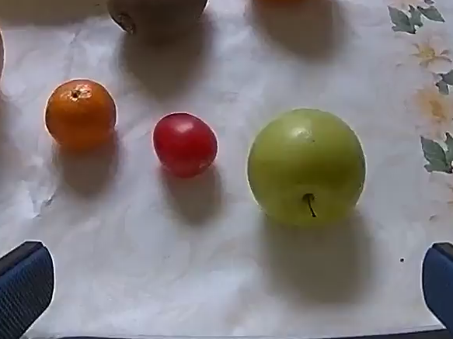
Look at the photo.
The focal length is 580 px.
Would the green apple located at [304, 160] have to move leftward in the picture to reach its centre? -> Yes.
Which horizontal direction in the image must a gripper holding the red fruit located at [184, 143] go to deliver it to the green apple, right or left? -> Right.
